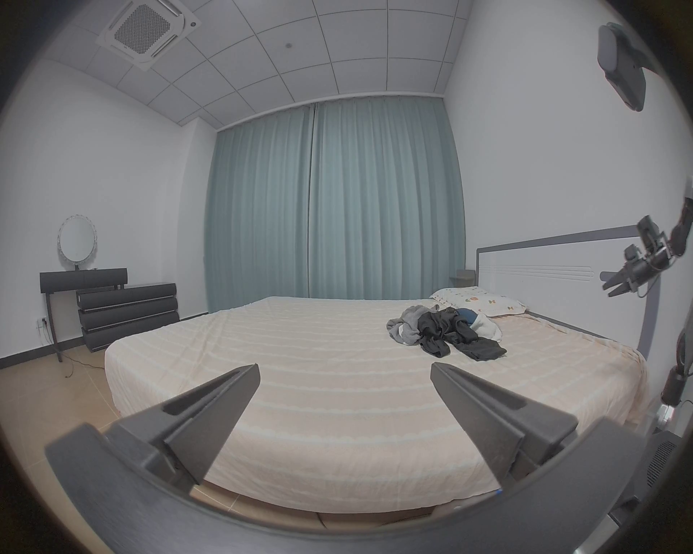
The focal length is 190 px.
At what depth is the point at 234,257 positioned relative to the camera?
85.25 inches

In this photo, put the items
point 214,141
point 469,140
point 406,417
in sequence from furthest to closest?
point 214,141 → point 469,140 → point 406,417

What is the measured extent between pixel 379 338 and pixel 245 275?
1.986 meters

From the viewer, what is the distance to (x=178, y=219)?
71.53 inches

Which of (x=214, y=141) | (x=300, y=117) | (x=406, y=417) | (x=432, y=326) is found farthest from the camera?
(x=214, y=141)

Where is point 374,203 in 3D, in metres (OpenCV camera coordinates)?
(0.300, -0.773, 1.878)

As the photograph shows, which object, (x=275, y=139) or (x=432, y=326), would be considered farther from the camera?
(x=275, y=139)

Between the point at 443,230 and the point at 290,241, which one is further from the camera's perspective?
the point at 290,241

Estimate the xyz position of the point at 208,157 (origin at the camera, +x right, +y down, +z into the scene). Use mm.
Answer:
(-2070, -1803, 2115)

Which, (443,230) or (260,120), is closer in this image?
(443,230)

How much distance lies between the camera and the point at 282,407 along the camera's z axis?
33.9 centimetres

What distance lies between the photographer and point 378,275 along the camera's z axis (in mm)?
1904

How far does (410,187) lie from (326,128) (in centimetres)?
126.1

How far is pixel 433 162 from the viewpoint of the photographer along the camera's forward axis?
5.799 feet

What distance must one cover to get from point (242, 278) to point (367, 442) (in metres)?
2.331

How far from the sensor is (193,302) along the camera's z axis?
210.6cm

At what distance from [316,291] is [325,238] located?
0.577m

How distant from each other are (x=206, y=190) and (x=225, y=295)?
5.190 ft

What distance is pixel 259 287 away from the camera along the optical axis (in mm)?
2116

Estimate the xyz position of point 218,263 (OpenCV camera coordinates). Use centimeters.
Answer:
(-172.7, -18.4, 222.6)

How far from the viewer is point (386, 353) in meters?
0.604

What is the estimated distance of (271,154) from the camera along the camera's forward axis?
2026 millimetres

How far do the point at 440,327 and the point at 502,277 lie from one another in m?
0.903
